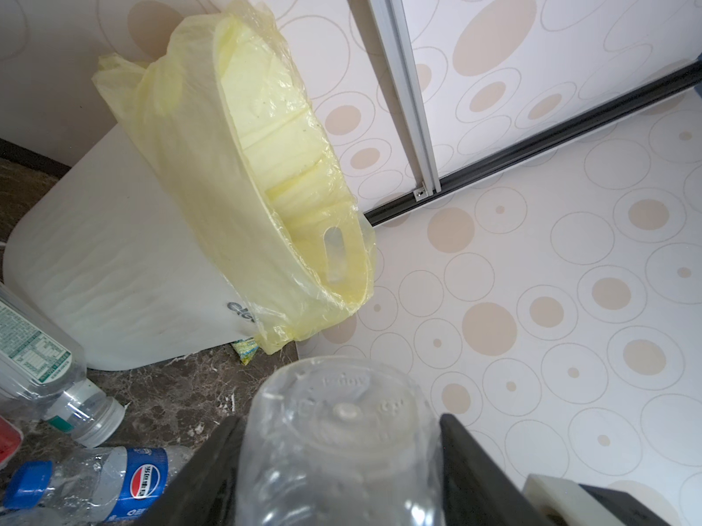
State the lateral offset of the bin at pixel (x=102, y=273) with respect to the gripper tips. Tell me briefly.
18.4 cm to the left.
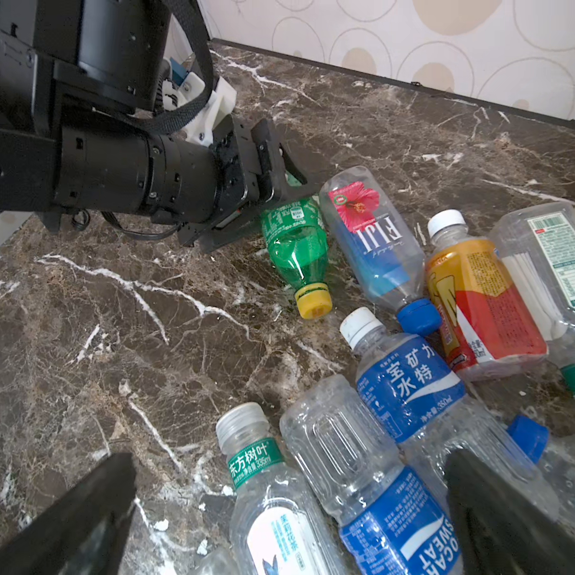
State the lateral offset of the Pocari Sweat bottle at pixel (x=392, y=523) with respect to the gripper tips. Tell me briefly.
6.0 cm to the right.
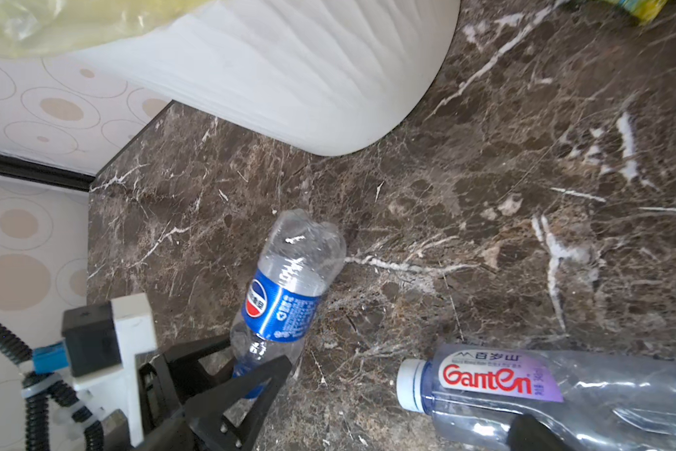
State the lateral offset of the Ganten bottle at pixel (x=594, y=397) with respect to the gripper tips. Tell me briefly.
11.8 cm to the right.
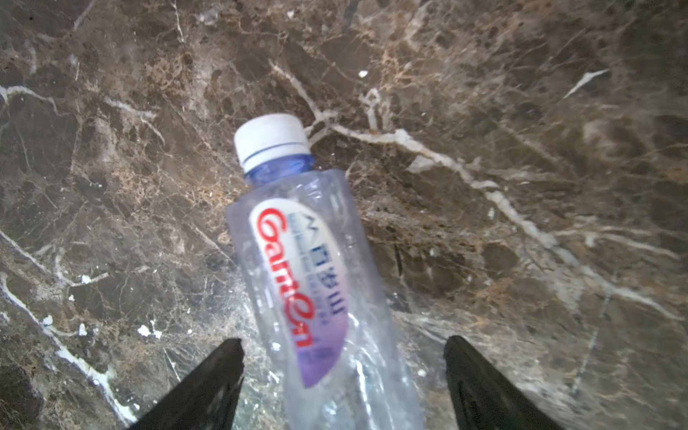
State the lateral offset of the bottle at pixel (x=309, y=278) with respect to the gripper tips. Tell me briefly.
1.1 cm to the left.
